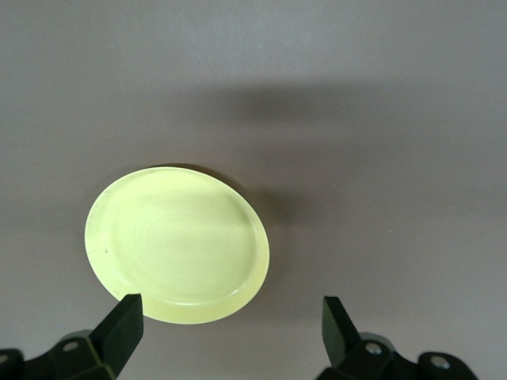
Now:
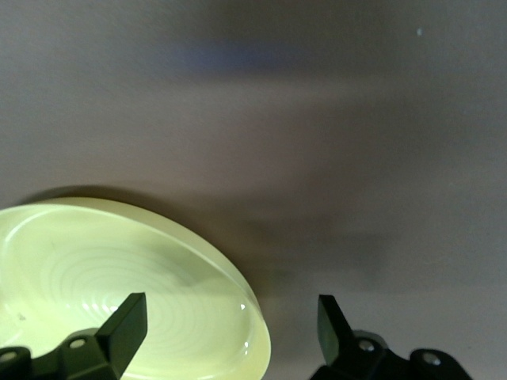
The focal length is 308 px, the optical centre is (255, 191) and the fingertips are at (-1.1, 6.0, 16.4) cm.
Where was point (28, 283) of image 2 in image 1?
[120, 225]
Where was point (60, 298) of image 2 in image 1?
[138, 236]
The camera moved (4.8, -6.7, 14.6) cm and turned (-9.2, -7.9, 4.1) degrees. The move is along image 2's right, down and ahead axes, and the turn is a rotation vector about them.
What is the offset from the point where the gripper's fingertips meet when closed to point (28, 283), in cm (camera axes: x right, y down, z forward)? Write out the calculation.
Same point in image 1: (120, 225)
Lens distortion: small
With the camera's turn undone = (120, 225) rotated by (9.2, 7.9, -4.1) degrees = (170, 182)
Disparity in x = 170 - 28 = 142 px
Pixels from centre = 170 - 255 = -85 px
Depth = (focal length * move right - pixels from centre * move ahead) / disparity = (308 * 4.8 - (-85) * 14.6) / 142 = (1478.4 - (-1241)) / 142 = 2719.4 / 142 = 19.2 cm
Right of the camera: about -14.4 cm
Down from the camera: about 5.9 cm
From the fingertips = (right, down, depth) - fingertips = (-14.4, 5.9, 19.2) - (-1.1, 6.0, 16.4) = (-13.3, -0.1, 2.8) cm
Between the fingers? no
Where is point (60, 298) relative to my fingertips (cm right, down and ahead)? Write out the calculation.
Same point in image 1: (138, 236)
Lens distortion: small
With the camera's turn undone = (138, 236) rotated by (9.2, 7.9, -4.1) degrees = (187, 192)
Disparity in x = 187 - 60 = 127 px
Pixels from centre = 187 - 255 = -68 px
Depth = (focal length * move right - pixels from centre * move ahead) / disparity = (308 * 4.8 - (-68) * 14.6) / 127 = (1478.4 - (-992.8)) / 127 = 2471.2 / 127 = 19.5 cm
Right of the camera: about -12.6 cm
Down from the camera: about 6.8 cm
From the fingertips = (right, down, depth) - fingertips = (-12.6, 6.8, 19.5) - (-1.1, 6.0, 16.4) = (-11.5, 0.8, 3.1) cm
Between the fingers? no
